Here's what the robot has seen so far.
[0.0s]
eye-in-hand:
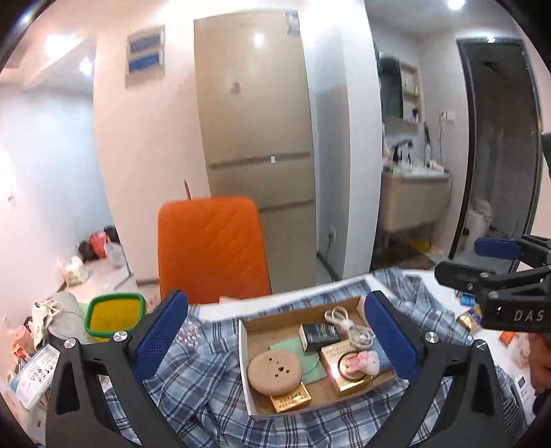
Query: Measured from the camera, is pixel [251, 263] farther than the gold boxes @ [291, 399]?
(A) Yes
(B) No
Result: A
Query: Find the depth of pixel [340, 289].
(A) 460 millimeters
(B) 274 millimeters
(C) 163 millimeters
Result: A
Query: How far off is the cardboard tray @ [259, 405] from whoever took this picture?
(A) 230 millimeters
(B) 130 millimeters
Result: A
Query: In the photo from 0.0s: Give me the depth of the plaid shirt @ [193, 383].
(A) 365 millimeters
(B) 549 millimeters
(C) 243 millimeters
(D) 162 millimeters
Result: C
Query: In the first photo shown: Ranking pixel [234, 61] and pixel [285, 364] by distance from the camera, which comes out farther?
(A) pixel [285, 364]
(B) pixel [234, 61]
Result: B
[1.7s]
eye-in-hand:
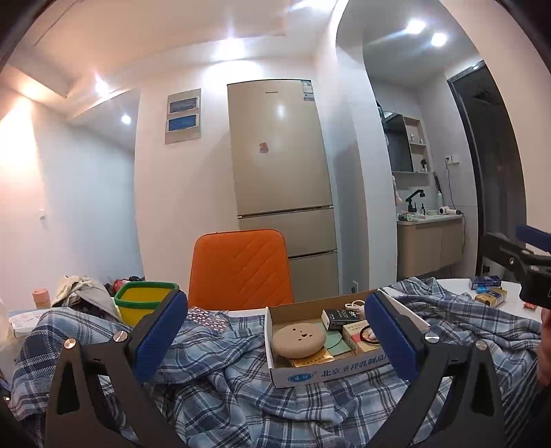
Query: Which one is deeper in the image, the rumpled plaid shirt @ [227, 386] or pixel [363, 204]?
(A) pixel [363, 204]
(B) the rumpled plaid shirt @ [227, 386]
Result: A
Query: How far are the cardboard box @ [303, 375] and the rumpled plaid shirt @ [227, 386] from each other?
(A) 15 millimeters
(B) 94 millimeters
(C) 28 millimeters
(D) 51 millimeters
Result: B
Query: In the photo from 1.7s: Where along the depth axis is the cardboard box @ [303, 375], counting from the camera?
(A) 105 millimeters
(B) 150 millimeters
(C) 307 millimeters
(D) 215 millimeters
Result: D
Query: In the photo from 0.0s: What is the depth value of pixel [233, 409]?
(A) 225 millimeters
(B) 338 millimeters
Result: A
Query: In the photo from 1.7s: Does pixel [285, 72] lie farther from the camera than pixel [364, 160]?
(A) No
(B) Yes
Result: B
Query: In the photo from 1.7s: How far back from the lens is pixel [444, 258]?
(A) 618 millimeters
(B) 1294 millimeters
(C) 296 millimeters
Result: B
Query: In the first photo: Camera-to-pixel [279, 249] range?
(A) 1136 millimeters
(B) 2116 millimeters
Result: A
